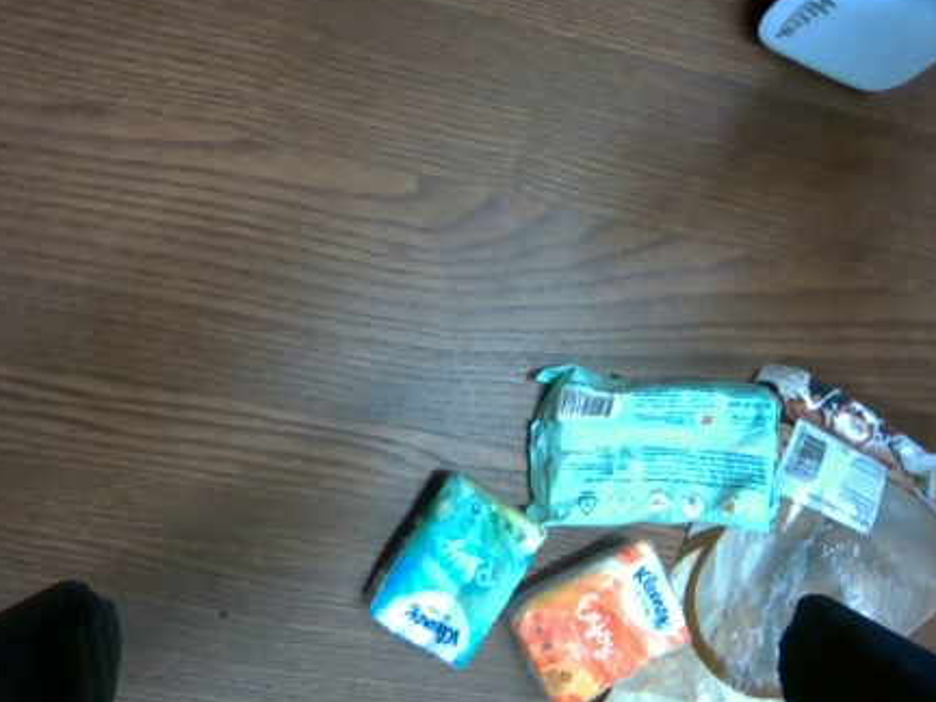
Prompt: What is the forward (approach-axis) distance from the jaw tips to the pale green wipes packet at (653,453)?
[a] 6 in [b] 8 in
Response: [b]

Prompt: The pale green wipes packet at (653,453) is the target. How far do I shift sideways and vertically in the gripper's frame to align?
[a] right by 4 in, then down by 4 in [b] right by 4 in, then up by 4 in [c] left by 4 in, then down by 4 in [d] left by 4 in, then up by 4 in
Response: [a]

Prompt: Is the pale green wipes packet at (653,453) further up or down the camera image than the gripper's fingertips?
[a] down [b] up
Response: [b]

